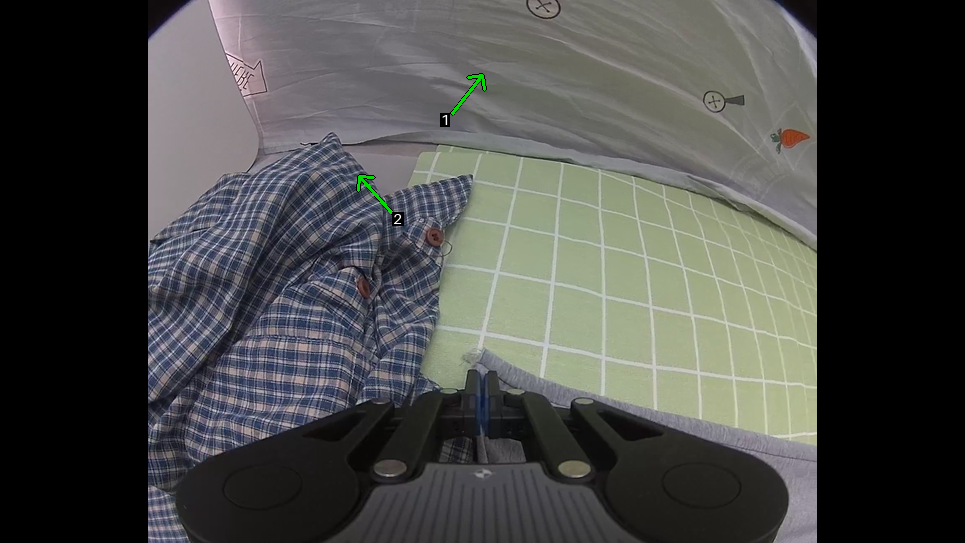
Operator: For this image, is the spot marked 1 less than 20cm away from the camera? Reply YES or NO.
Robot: NO
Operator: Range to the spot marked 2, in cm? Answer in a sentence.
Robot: From where the picture was taken, the spot marked 2 is about 19.3cm away.
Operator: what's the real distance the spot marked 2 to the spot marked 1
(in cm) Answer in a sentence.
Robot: The spot marked 2 and the spot marked 1 are 20.5cm apart.
